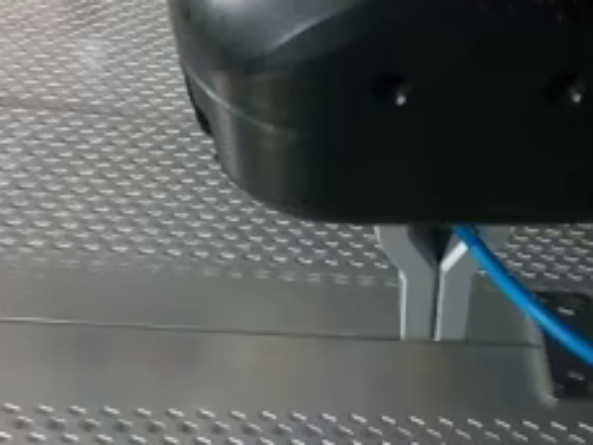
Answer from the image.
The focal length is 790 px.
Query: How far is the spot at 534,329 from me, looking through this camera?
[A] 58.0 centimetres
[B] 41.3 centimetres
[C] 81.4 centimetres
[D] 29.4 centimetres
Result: [A]
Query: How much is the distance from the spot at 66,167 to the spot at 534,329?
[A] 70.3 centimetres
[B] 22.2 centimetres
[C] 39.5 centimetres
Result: [C]
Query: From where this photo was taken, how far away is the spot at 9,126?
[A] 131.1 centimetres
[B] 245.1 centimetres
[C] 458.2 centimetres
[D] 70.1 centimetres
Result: [D]
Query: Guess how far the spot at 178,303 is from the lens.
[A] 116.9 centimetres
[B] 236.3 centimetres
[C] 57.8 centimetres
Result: [C]
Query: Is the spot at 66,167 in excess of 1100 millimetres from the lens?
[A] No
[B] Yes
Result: [A]
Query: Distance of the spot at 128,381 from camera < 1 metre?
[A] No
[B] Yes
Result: [B]
